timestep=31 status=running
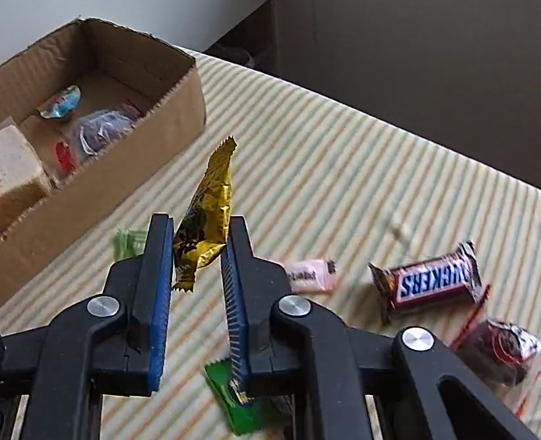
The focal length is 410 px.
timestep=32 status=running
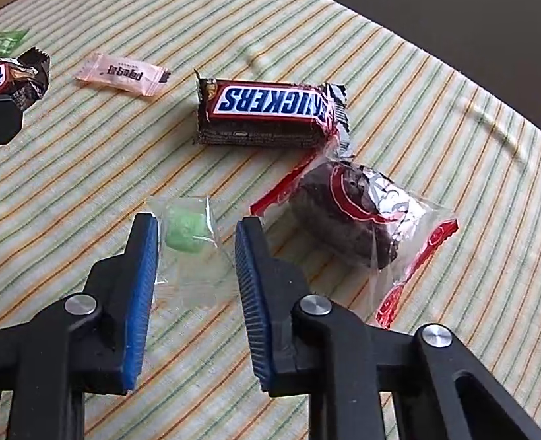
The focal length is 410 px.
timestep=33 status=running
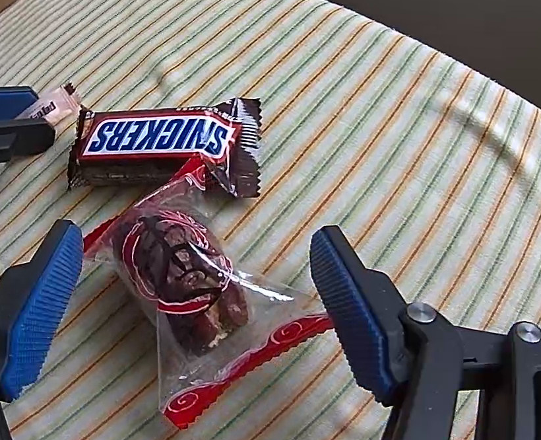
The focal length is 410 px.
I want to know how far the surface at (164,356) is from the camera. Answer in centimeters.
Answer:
11.1
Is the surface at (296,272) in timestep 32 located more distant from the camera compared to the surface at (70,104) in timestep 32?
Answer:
no
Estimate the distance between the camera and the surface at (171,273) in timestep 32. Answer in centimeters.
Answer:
12.3
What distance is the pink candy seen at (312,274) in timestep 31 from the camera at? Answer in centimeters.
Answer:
24.8
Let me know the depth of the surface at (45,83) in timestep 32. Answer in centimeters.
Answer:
13.2
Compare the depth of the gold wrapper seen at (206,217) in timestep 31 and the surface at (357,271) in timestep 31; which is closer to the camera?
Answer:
gold wrapper seen at (206,217) in timestep 31
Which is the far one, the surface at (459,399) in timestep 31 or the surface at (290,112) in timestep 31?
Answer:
surface at (290,112) in timestep 31
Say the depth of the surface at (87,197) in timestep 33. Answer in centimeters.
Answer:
15.7
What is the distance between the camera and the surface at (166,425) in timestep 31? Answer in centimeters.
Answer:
20.0
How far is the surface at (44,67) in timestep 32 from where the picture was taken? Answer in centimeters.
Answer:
13.1
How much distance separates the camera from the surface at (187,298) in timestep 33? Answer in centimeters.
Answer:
10.6
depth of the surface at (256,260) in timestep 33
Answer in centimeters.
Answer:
14.3
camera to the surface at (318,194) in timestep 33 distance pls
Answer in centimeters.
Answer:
15.1
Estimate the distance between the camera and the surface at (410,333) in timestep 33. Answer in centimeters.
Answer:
8.1
